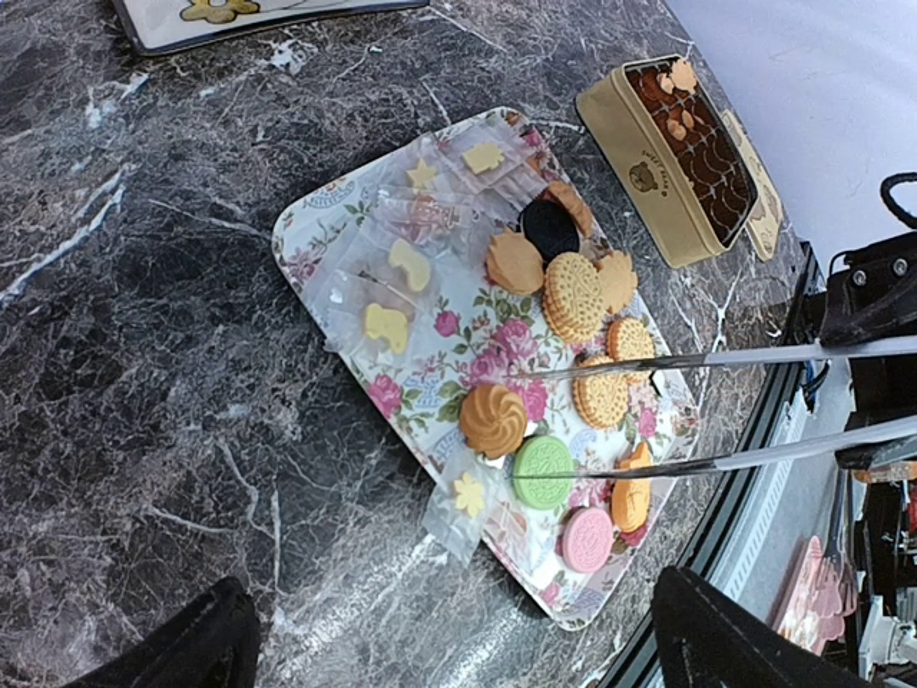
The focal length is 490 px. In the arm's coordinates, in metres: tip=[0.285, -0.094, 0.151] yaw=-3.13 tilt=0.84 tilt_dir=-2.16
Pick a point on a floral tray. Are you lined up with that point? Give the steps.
Floral tray: pixel (492, 330)
Where the gripper would land, going straight down: (293, 528)
Error right in the image ≈ 0.109 m
Error up in the image ≈ 0.107 m
Image right, in the arm's axes = (cos(yaw), sin(yaw)) = (cos(-3.13), sin(-3.13)) = (-1.000, -0.012)
Image up, in the arm's axes = (-sin(yaw), cos(yaw)) = (0.012, -1.000)
Move = error right × image right + error up × image up = 0.109 × (-1.000, -0.012) + 0.107 × (0.012, -1.000) = (-0.108, -0.108) m
New position = tip + move = (0.285, -0.094) + (-0.108, -0.108) = (0.177, -0.202) m
Distance to move = √((-0.108)² + (-0.108)²) = 0.153 m
Lined up (within 0.02 m)? 0.153 ≥ 0.02, so no
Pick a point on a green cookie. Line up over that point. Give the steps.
Green cookie: pixel (542, 455)
Where the gripper would land, going straight down: (293, 528)
Error right in the image ≈ 0.140 m
Error up in the image ≈ 0.035 m
Image right, in the arm's axes = (cos(yaw), sin(yaw)) = (cos(-3.13), sin(-3.13)) = (-1.000, -0.012)
Image up, in the arm's axes = (-sin(yaw), cos(yaw)) = (0.012, -1.000)
Move = error right × image right + error up × image up = 0.140 × (-1.000, -0.012) + 0.035 × (0.012, -1.000) = (-0.140, -0.037) m
New position = tip + move = (0.285, -0.094) + (-0.140, -0.037) = (0.145, -0.131) m
Distance to move = √((-0.140)² + (-0.037)²) = 0.145 m
Lined up already (within 0.02 m)? 0.145 ≥ 0.02, so no
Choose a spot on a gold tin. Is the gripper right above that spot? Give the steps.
Gold tin: pixel (677, 161)
Where the gripper would land, going straight down: (293, 528)
Error right in the image ≈ 0.261 m
Error up in the image ≈ 0.255 m
Image right, in the arm's axes = (cos(yaw), sin(yaw)) = (cos(-3.13), sin(-3.13)) = (-1.000, -0.012)
Image up, in the arm's axes = (-sin(yaw), cos(yaw)) = (0.012, -1.000)
Move = error right × image right + error up × image up = 0.261 × (-1.000, -0.012) + 0.255 × (0.012, -1.000) = (-0.258, -0.258) m
New position = tip + move = (0.285, -0.094) + (-0.258, -0.258) = (0.027, -0.352) m
Distance to move = √((-0.258)² + (-0.258)²) = 0.365 m
Lined up (within 0.02 m)? 0.365 ≥ 0.02, so no
